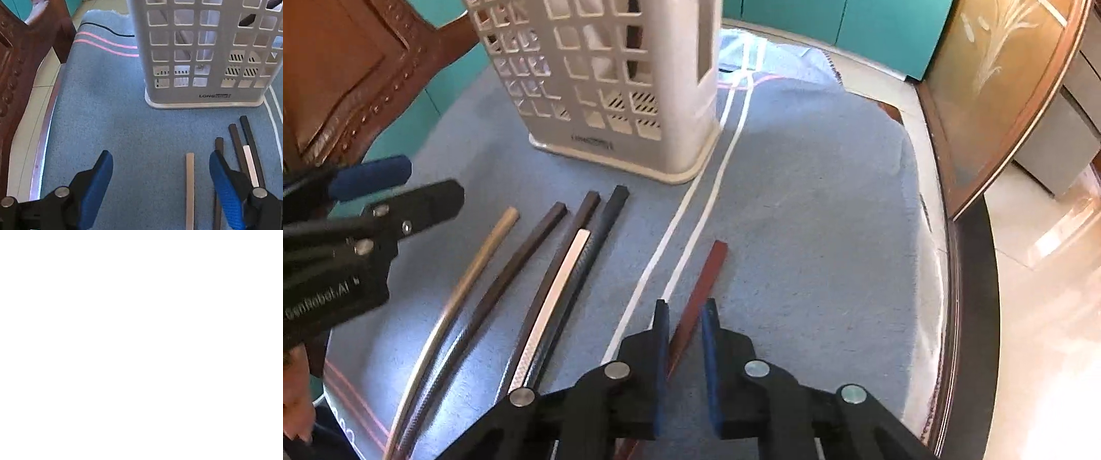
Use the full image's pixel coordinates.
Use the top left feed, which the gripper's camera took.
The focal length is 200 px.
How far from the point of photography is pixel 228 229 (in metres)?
0.130

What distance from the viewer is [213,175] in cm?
10.7

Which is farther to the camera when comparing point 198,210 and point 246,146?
point 246,146

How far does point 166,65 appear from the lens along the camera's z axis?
155mm

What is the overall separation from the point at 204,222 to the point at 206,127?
8.9cm

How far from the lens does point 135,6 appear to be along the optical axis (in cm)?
10.8

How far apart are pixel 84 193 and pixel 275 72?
17.5 cm

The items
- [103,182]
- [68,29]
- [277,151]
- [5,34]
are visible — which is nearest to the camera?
[103,182]

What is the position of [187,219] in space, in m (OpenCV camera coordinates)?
(0.035, 0.084, 0.139)

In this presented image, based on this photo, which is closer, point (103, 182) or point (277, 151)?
point (103, 182)

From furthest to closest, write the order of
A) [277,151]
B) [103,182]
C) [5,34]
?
1. [277,151]
2. [5,34]
3. [103,182]

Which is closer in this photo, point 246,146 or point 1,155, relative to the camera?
point 1,155

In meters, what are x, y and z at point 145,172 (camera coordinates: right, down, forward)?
(0.003, 0.049, 0.166)

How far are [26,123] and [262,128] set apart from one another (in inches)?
34.10

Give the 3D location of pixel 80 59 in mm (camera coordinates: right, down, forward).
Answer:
(-71, -63, 214)

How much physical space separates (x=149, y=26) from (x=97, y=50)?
0.123 m

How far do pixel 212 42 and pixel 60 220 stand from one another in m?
0.139

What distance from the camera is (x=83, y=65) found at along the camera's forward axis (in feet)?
0.694

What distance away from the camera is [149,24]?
12.1cm

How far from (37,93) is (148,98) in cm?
82.0

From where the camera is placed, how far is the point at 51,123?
0.581 ft

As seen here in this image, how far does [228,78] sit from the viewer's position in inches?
6.24

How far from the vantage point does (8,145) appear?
0.406 feet
